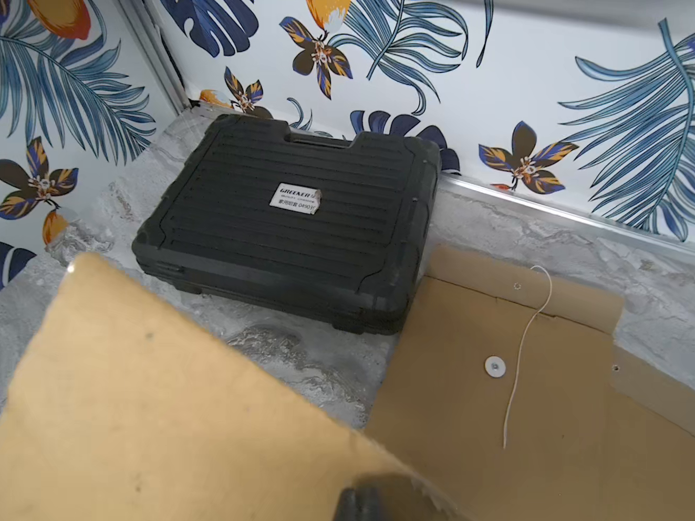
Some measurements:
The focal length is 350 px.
(1) The black tool case less wide than 10 cm?
Solution: no
(2) If you measured the black tool case with a tape, what would you get along its longest side? Round it. Reply in plain English.
Solution: 36 cm end to end.
(3) The black tool case is how far from the camera? Round it. Reply in plain English.
Solution: About 46 cm.
